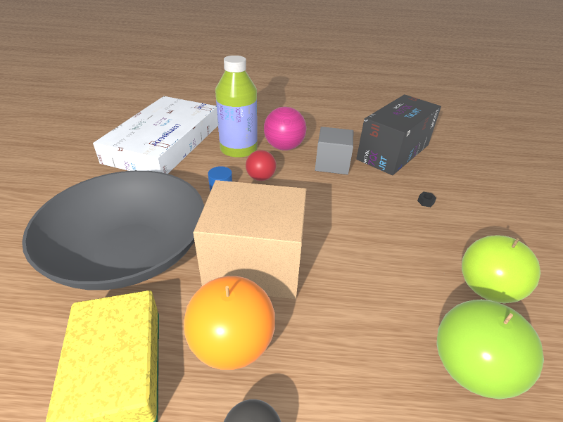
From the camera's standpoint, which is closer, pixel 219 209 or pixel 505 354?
pixel 505 354

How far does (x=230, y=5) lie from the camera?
137.9 centimetres

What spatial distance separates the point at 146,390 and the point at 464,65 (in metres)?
1.019

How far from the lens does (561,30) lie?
4.167 ft

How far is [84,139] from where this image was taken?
58.9cm

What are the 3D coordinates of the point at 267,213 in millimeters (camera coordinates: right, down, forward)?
(-13, 2, 342)

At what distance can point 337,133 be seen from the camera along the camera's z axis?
532 mm

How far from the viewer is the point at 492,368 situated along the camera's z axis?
26.1cm

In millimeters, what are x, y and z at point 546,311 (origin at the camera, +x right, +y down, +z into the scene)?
(265, 101, 365)

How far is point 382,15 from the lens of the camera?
1.345 meters

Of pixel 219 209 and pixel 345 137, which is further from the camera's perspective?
pixel 345 137

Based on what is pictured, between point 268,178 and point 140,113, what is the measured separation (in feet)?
0.817

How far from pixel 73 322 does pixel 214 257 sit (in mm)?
123

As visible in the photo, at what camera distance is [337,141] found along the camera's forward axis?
1.687ft

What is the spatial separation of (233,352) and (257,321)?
2.8 cm

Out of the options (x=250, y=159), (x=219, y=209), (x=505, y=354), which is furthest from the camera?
(x=250, y=159)

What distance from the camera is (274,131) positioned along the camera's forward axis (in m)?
0.544

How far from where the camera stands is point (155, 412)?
0.882 feet

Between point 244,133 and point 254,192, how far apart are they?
20.2 centimetres

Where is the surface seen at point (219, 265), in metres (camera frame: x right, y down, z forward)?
(-0.058, 0.051, 0.344)

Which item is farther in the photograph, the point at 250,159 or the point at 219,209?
the point at 250,159

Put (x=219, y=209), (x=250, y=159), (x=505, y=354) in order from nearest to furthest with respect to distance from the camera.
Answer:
(x=505, y=354) → (x=219, y=209) → (x=250, y=159)

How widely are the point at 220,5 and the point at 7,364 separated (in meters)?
1.408
